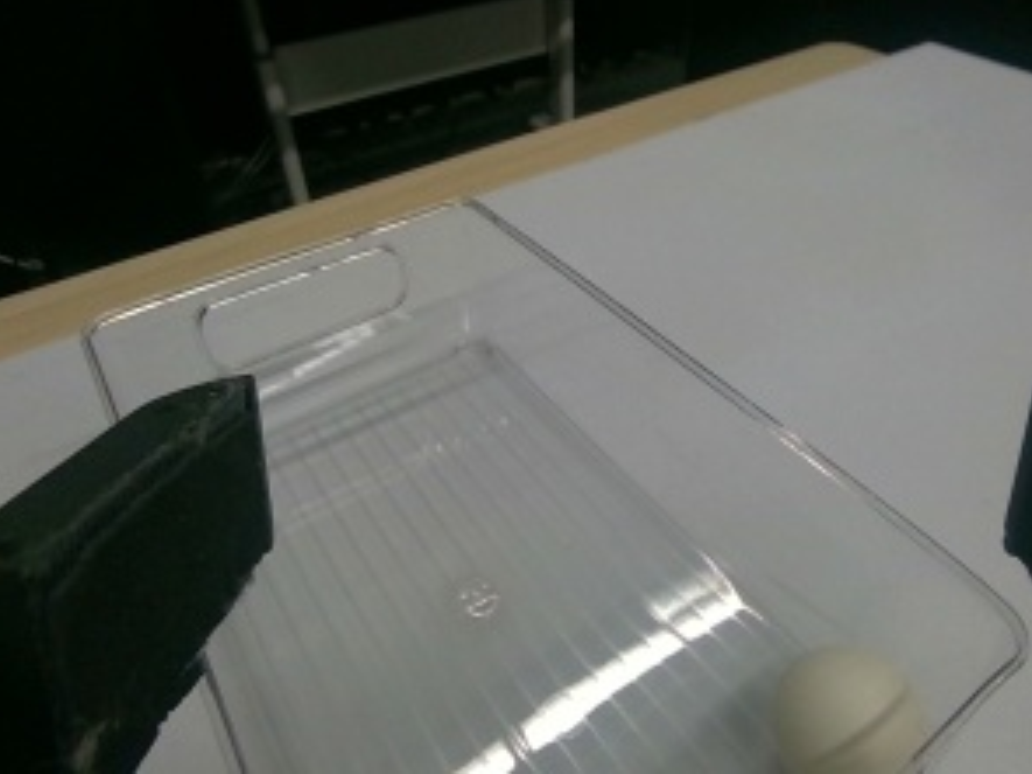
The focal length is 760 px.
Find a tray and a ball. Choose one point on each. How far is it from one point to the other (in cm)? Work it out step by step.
Tray: pixel (529, 460), depth ~ 31.1 cm
Ball: pixel (841, 705), depth ~ 19.0 cm
Offset across the image ~ 9.5 cm
Depth offset = 31.1 - 19.0 = 12.1 cm
Distance = sqrt(offset across the image**2 + depth offset**2) = sqrt(9.5**2 + 12.1**2) = 15.4 cm
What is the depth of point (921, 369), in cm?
35.5
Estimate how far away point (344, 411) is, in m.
0.33
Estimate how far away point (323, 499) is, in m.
0.30
